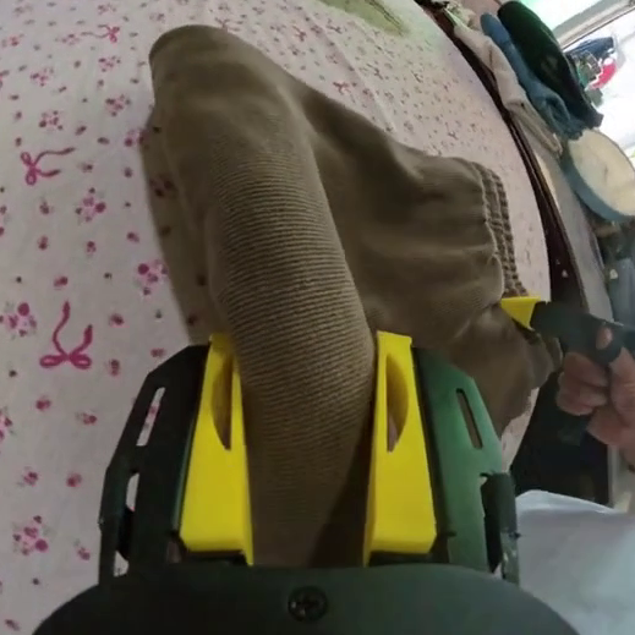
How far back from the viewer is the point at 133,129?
0.576 feet

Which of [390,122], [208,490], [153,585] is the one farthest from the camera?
[390,122]

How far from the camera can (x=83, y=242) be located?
0.480ft

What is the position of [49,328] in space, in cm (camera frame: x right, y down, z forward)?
(-12.2, 0.3, 12.8)

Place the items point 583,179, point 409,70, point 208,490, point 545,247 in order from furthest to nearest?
point 583,179 → point 545,247 → point 409,70 → point 208,490

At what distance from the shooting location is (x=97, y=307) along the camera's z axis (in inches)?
5.64

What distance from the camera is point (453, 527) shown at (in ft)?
0.198

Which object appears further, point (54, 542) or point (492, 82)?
point (492, 82)

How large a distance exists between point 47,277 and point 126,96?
0.435 feet

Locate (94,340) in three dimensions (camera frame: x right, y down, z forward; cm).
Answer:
(-10.3, 0.9, 13.9)

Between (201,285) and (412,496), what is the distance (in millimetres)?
148

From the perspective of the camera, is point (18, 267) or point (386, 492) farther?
point (18, 267)

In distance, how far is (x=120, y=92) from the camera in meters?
0.175

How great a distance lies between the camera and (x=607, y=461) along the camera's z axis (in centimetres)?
51.2

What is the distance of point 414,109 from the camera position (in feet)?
1.246

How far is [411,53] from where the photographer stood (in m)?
0.455

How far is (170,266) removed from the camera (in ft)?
0.556

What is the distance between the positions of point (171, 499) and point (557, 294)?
73.9cm

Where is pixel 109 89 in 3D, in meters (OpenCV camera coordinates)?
(-0.134, -0.150, 0.172)

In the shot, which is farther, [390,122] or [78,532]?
[390,122]

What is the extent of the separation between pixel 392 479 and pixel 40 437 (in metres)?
0.145

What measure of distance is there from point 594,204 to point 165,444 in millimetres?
1122
